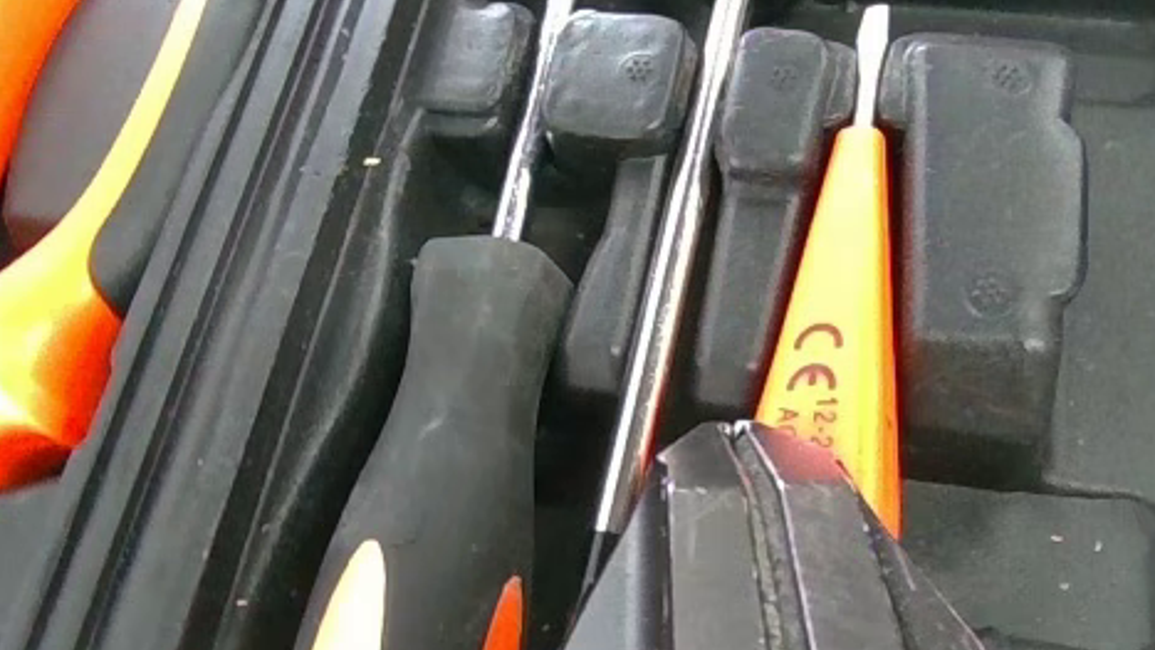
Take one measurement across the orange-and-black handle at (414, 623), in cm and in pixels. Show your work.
Actual size ≈ 2.3 cm
Opposite edges: (309, 600), (521, 648)
Apparent size = √((521 − 309)² + (648 − 600)²) = 217 px
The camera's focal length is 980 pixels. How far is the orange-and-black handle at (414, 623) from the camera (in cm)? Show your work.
Depth = focal length × actual size ÷ apparent size = 980 × 2.3 ÷ 217 = 10.4 cm
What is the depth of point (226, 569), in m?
0.103
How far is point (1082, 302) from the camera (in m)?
0.125
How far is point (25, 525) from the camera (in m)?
0.110
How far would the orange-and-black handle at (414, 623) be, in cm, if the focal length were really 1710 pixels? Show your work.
Depth = focal length × actual size ÷ apparent size = 1710 × 2.3 ÷ 217 = 18.1 cm
